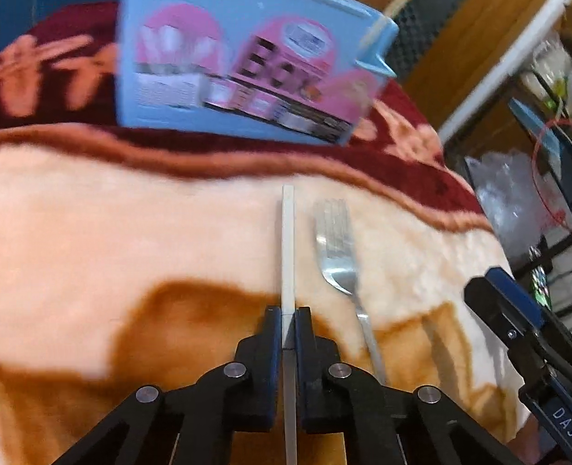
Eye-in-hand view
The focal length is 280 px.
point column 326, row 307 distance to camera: 14 cm
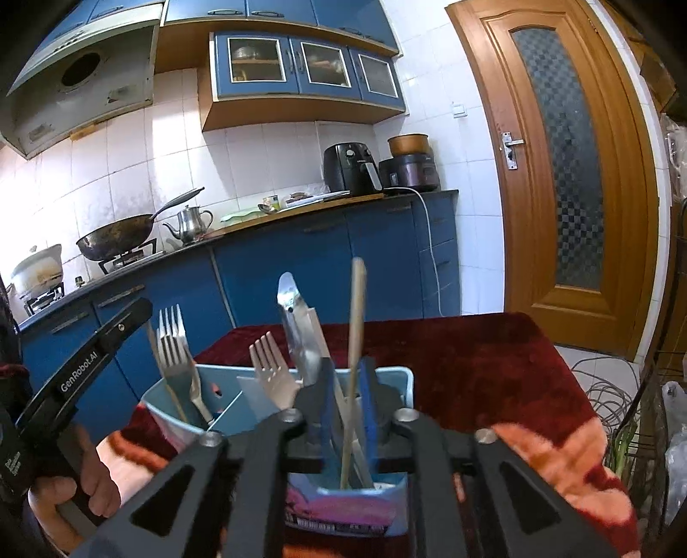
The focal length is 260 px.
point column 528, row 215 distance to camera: 93 cm
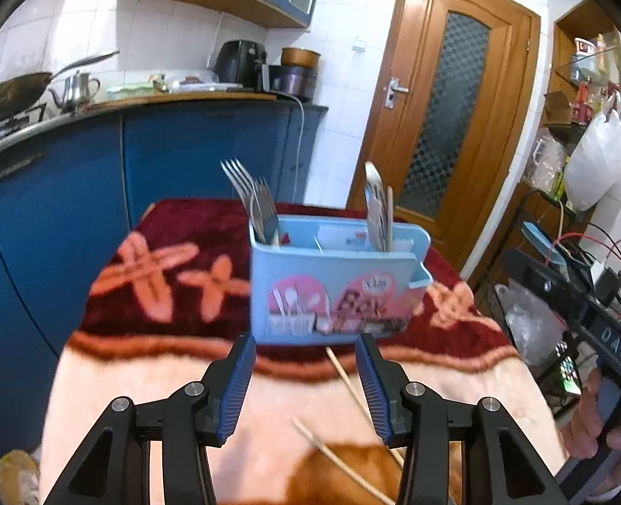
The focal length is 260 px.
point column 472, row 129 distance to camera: 110 cm
